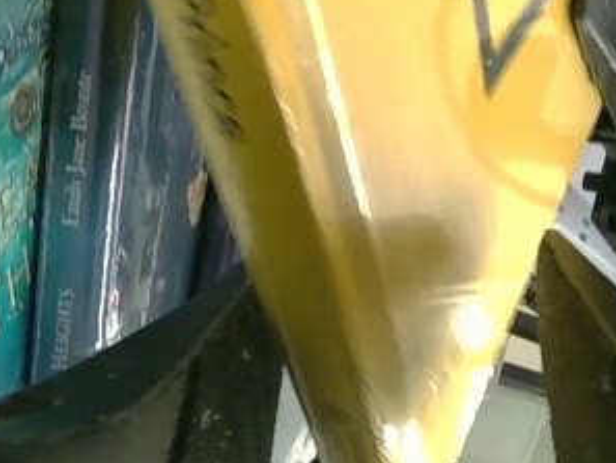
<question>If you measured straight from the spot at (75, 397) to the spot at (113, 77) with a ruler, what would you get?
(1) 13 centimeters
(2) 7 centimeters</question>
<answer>1</answer>
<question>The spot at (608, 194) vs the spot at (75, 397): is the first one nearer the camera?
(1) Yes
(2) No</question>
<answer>2</answer>
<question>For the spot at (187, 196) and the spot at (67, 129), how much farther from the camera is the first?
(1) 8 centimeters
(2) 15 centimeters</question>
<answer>1</answer>
